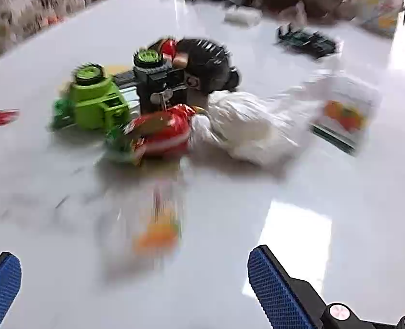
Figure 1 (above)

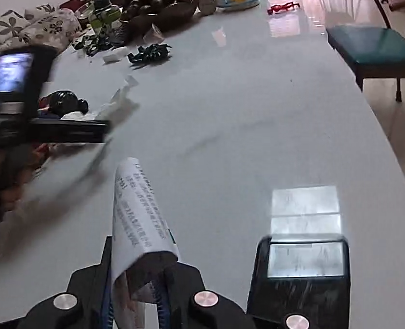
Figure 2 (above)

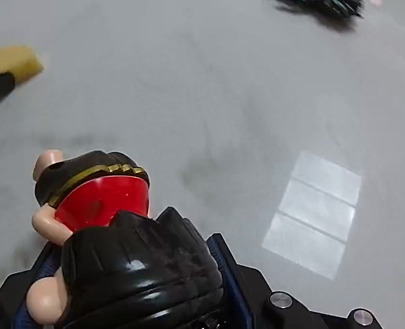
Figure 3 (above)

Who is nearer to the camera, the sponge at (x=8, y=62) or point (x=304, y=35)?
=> Going with the sponge at (x=8, y=62).
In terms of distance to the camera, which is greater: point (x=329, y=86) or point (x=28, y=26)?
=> Point (x=28, y=26) is further.
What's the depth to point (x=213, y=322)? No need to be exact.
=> Approximately 8 cm.
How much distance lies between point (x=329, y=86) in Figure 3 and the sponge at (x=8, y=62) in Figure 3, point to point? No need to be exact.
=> It comes to 23 cm.
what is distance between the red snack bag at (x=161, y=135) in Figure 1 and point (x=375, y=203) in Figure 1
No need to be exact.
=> approx 17 cm
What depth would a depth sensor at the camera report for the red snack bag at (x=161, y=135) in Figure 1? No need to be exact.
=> 20 cm from the camera.
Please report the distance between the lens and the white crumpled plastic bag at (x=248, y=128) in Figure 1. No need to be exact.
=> Approximately 21 cm.
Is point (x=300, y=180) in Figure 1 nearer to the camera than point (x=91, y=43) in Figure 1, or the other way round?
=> Point (x=300, y=180) in Figure 1 is closest.
